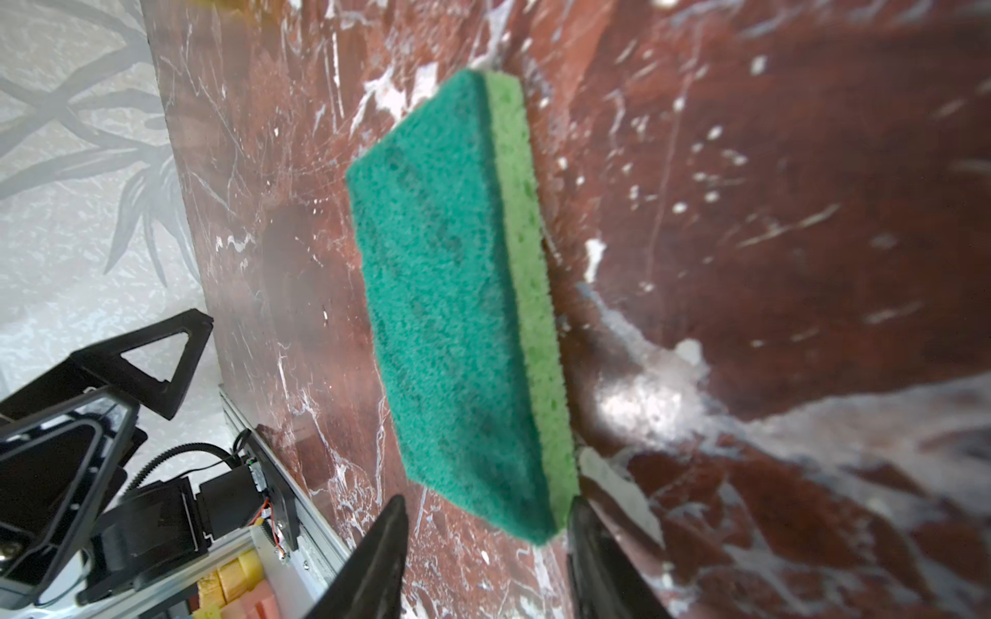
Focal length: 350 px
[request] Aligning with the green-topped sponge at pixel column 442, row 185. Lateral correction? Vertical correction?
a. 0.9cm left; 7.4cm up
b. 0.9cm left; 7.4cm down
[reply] a.
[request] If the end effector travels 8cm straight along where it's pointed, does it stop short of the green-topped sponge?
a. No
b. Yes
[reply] a.
